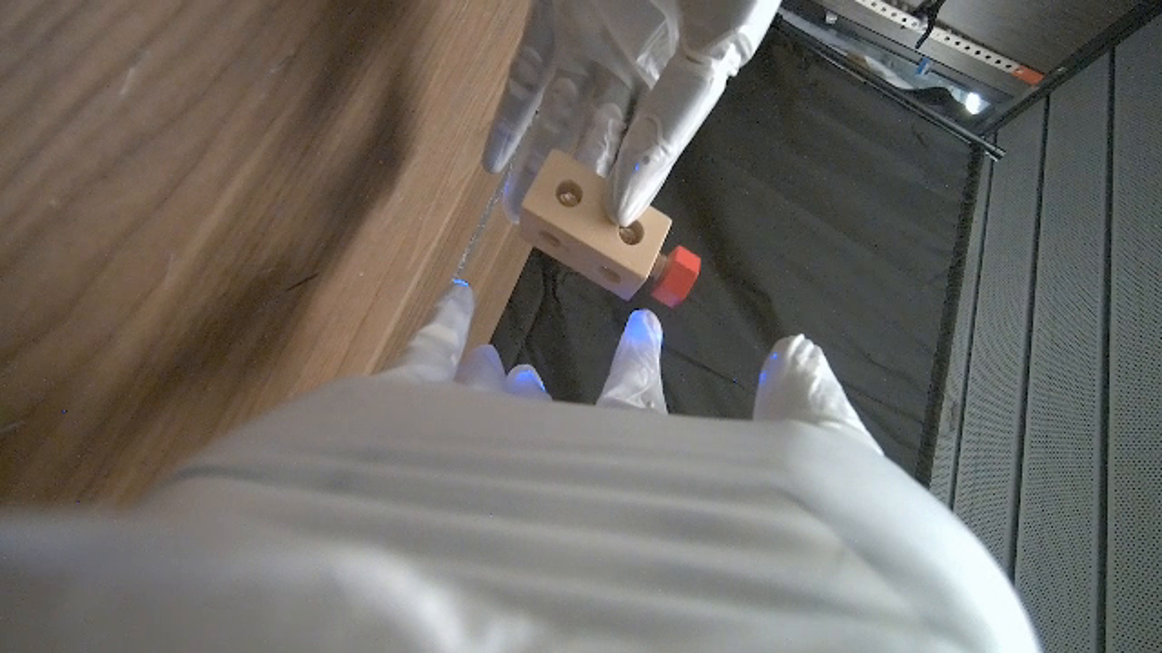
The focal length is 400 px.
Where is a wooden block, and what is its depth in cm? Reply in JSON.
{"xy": [607, 251], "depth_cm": 17.2}
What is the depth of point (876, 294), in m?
0.81
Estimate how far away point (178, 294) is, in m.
0.16
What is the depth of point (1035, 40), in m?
1.52
